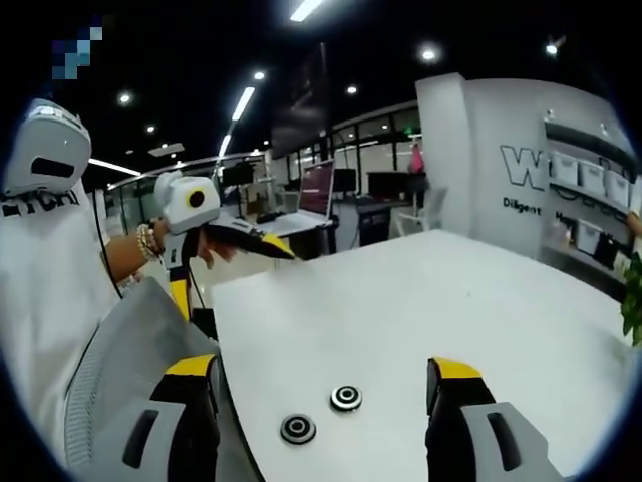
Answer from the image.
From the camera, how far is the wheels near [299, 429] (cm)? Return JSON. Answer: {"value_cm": 19.0}
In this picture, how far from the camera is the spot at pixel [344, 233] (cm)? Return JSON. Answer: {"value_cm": 230.3}
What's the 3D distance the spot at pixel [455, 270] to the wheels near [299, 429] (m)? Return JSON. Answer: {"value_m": 0.650}
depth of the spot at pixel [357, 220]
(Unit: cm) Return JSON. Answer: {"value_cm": 226.4}
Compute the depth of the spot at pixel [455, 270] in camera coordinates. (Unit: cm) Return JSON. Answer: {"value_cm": 60.9}
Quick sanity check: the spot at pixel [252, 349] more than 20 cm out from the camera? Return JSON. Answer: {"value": true}
